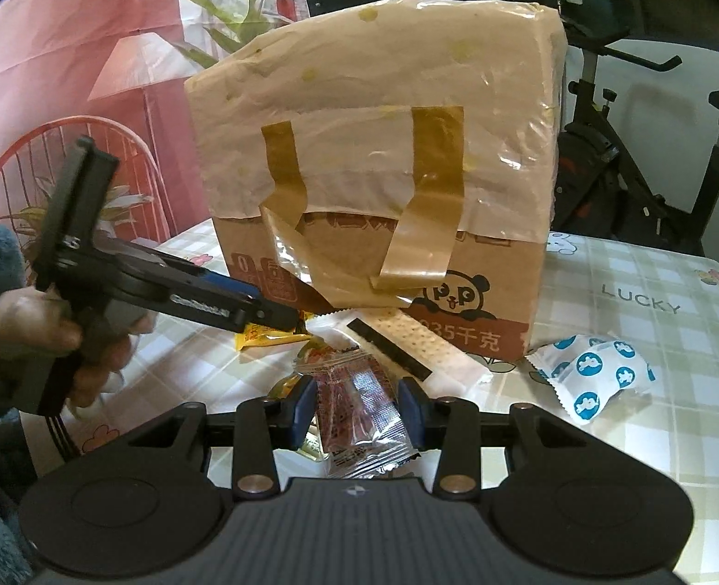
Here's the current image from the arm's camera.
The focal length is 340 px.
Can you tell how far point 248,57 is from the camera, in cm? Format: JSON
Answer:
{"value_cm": 18.9}
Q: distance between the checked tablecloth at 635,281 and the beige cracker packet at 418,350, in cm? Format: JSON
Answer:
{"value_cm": 26.7}
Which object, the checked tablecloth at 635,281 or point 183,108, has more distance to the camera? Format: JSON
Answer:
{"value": "point 183,108"}
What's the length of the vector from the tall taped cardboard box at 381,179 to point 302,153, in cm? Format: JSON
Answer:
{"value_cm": 5.8}
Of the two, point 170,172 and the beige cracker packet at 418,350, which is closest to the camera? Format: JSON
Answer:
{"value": "beige cracker packet at 418,350"}
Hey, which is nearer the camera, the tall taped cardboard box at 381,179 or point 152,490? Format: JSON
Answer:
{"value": "point 152,490"}
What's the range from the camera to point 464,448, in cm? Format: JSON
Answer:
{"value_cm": 6.7}
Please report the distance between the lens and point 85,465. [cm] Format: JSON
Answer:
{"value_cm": 4.7}
